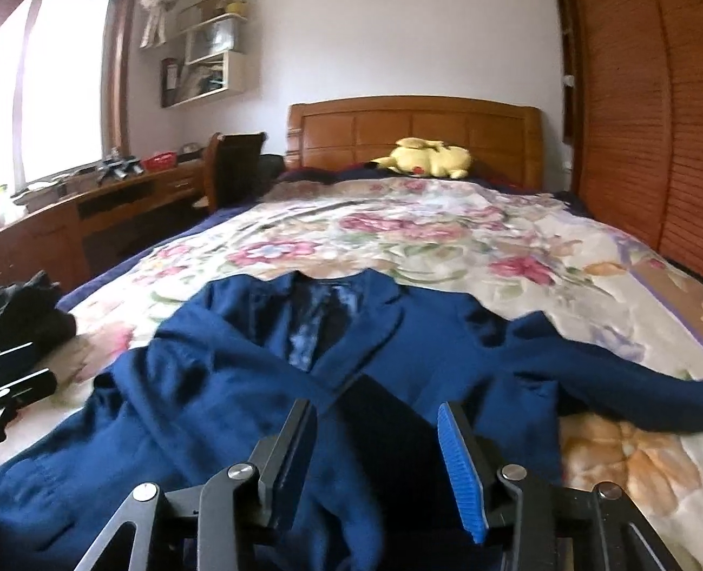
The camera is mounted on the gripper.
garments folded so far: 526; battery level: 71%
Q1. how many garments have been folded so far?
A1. 526 garments

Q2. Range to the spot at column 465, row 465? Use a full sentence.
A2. The distance between the lens and the spot at column 465, row 465 is 7.0 cm.

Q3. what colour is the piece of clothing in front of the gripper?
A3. it's dark blue.

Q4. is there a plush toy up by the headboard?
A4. yes, there is

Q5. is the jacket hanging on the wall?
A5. no, it's lying on the bed.

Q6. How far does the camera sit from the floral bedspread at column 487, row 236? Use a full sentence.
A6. Measured from the camera, the floral bedspread at column 487, row 236 is 77.4 cm away.

